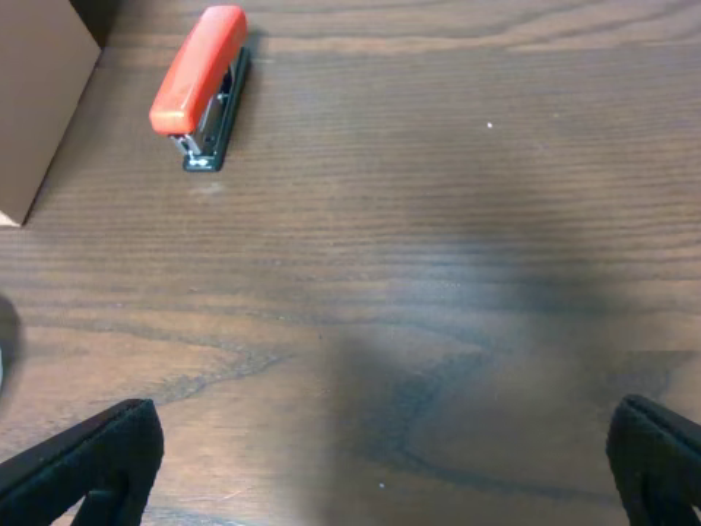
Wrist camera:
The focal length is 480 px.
Operator: Depth of point (314, 94) from the viewer? A rough figure will do. Don't use digits.
Robot: Twenty-seven centimetres.
Operator: How far are point (462, 216) and point (244, 291) from each other? A rough figure will do. Don't use digits.
Robot: Ten centimetres.
Operator: If I drew a straight line from point (393, 41) to point (444, 38), how long would it be? A rough figure will do. Don't use digits.
Robot: Three centimetres.
Operator: Estimate the camera's range to point (393, 41). A rough figure will do. Don't use digits.
Robot: Twenty-eight centimetres.
Operator: Out of point (32, 501) and point (202, 162), which one is the farther away?
Robot: Point (202, 162).
Operator: What distance separates point (244, 291) from the camera? A rough figure will do. Don't use digits.
Robot: Twenty-one centimetres.
